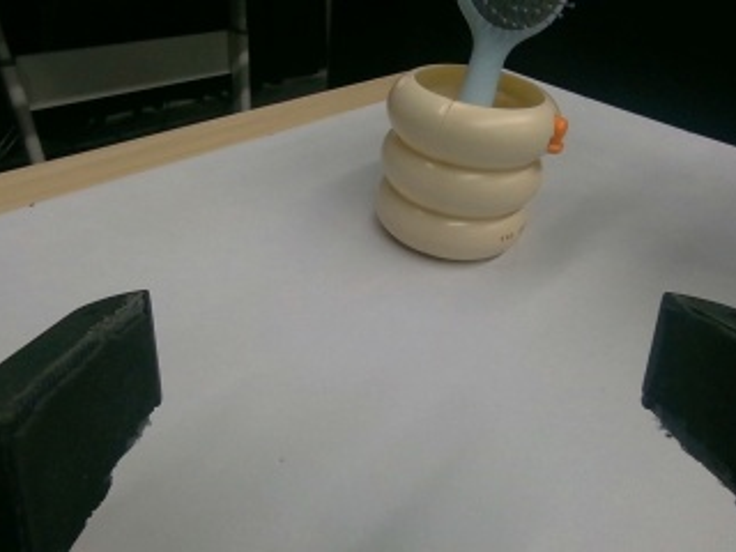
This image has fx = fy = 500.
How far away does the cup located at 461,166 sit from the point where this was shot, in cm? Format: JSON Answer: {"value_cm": 28.5}
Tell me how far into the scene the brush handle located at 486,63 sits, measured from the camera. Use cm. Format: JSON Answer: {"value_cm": 29.2}
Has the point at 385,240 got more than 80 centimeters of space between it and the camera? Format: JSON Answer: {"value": false}
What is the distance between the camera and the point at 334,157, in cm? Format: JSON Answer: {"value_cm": 42.5}
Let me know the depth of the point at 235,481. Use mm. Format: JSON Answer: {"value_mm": 195}
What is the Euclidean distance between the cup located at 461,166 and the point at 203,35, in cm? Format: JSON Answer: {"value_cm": 169.7}
